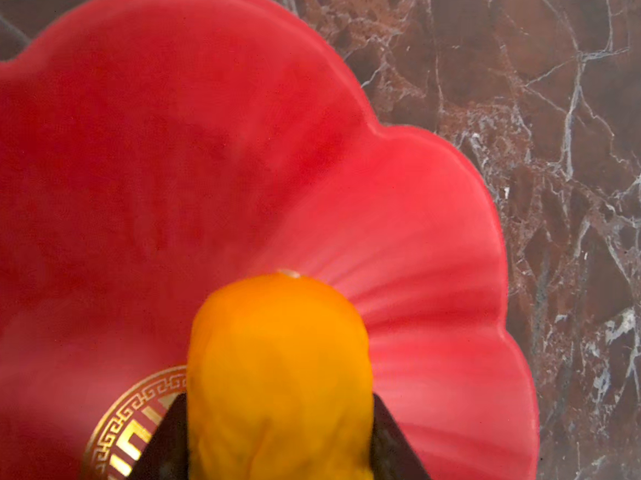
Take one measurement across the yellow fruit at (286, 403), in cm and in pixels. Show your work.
Physical size ≈ 3.8 cm
Edges: (187, 404), (372, 403)
Size in the image = sqrt((372 - 187)^2 + (404 - 403)^2) = 185 px
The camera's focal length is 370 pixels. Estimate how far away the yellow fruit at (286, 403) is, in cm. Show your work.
Distance = focal length * physical size / size in the image = 370 * 3.8 / 185 = 7.6 cm
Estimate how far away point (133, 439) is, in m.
0.121
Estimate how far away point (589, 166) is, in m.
0.264
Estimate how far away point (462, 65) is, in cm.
19.9
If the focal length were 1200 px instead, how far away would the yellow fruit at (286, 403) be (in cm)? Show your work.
Distance = focal length * physical size / size in the image = 1200 * 3.8 / 185 = 24.6 cm
